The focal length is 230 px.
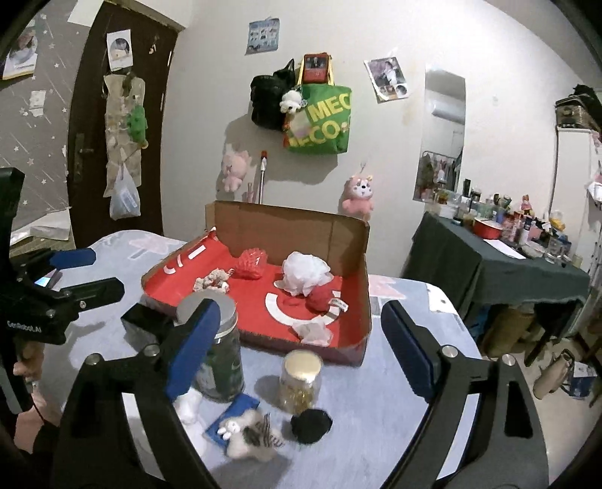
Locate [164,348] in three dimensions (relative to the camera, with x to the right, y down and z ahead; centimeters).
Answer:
(-5.0, 4.0, 6.9)

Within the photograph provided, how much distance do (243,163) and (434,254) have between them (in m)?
1.18

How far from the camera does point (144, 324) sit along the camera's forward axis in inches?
8.92

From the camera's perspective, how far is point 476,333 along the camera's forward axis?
1024 mm

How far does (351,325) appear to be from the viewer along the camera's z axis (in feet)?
1.15

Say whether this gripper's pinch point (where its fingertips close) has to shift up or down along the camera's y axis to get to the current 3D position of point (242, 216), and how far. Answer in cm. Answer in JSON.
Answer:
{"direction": "up", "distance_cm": 9.2}

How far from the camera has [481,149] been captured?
1048 mm

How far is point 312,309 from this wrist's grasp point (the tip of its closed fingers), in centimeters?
28.4

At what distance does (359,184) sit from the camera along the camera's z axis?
1.21 meters

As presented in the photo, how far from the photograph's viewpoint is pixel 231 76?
117.3 cm

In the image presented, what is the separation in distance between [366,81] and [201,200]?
1.32m

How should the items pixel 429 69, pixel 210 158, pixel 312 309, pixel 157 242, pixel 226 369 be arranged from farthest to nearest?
pixel 210 158
pixel 429 69
pixel 157 242
pixel 312 309
pixel 226 369

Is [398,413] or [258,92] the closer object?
[398,413]

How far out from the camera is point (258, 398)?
0.737ft

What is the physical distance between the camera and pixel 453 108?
1.00m

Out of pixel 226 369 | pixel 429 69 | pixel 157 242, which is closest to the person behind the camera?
pixel 226 369

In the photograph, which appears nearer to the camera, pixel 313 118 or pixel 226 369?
pixel 226 369

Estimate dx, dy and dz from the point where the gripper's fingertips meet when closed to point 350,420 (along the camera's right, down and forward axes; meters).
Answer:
(0.057, 0.169, 0.073)

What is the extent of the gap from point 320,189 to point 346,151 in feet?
0.96

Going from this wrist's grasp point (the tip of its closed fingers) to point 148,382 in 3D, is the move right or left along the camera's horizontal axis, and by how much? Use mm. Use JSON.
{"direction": "left", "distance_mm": 49}

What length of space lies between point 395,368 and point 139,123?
5.264ft

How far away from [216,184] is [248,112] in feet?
1.68

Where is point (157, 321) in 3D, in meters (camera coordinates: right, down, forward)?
(-0.178, 0.101, 0.239)

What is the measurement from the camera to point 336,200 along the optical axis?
1.34m

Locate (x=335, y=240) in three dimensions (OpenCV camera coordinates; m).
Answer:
(0.078, 0.002, 0.496)

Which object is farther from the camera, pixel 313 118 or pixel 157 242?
pixel 313 118

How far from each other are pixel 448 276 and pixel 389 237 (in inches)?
21.61
